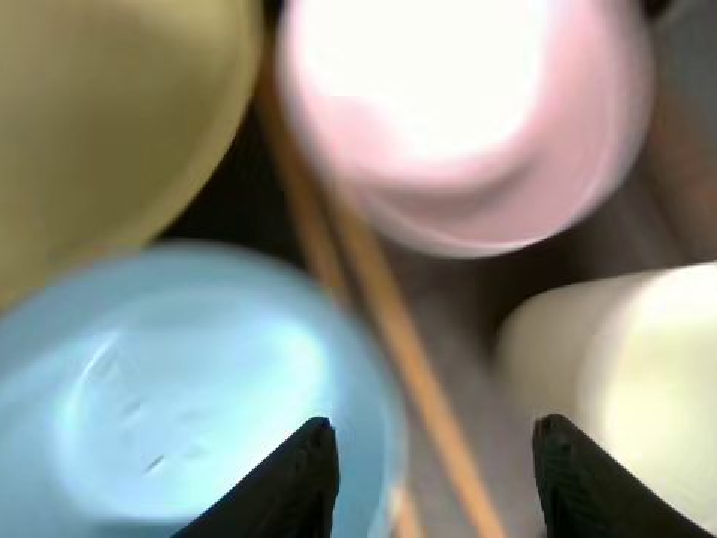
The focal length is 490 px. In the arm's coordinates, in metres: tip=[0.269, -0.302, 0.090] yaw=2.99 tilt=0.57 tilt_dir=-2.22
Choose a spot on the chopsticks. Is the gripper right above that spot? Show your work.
Chopsticks: pixel (398, 360)
Spot straight below the gripper: (356, 366)
Gap right in the picture ≈ 0.018 m
Gap up in the picture ≈ 0.001 m
Picture right, in the arm's axes = (cos(yaw), sin(yaw)) = (cos(2.99), sin(2.99)) = (-0.989, 0.151)
Picture up, in the arm's axes = (-sin(yaw), cos(yaw)) = (-0.151, -0.989)
Move = gap right * picture right + gap up * picture up = 0.018 * (-0.989, 0.151) + 0.001 * (-0.151, -0.989) = (-0.018, 0.002) m
Target = tip + move = (0.269, -0.302) + (-0.018, 0.002) = (0.251, -0.300) m
Distance to move = sqrt((-0.018)^2 + 0.002^2) = 0.018 m
Lined up (within 0.02 m)? 0.018 < 0.02, so yes
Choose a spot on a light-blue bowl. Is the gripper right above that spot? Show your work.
Light-blue bowl: pixel (129, 404)
Spot straight below the gripper: (356, 366)
Gap right in the picture ≈ -0.077 m
Gap up in the picture ≈ -0.011 m
Picture right, in the arm's axes = (cos(yaw), sin(yaw)) = (cos(2.99), sin(2.99)) = (-0.989, 0.151)
Picture up, in the arm's axes = (-sin(yaw), cos(yaw)) = (-0.151, -0.989)
Move = gap right * picture right + gap up * picture up = -0.077 * (-0.989, 0.151) + (-0.011) * (-0.151, -0.989) = (0.078, -0.001) m
Target = tip + move = (0.269, -0.302) + (0.078, -0.001) = (0.347, -0.303) m
Distance to move = sqrt(0.078^2 + (-0.001)^2) = 0.078 m
Lined up (within 0.02 m)? 0.078 >= 0.02, so no
